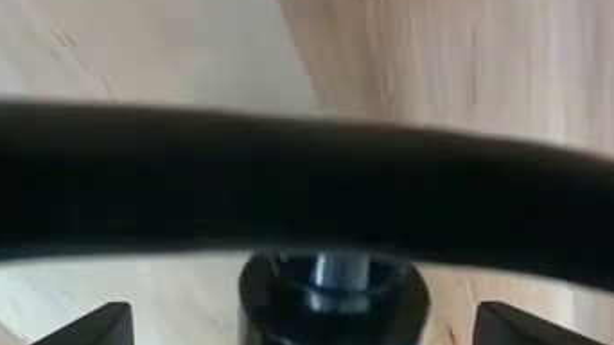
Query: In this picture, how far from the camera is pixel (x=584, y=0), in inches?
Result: Around 4.2 inches.
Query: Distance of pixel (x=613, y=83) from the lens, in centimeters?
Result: 11.8 centimeters from the camera.
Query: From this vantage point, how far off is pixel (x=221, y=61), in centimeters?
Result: Its depth is about 10.0 centimeters.
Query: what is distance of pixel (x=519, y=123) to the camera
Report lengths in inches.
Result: 4.7 inches from the camera.
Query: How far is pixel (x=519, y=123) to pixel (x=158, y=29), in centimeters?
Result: Close to 7.2 centimeters.
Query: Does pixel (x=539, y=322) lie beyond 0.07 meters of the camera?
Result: Yes.
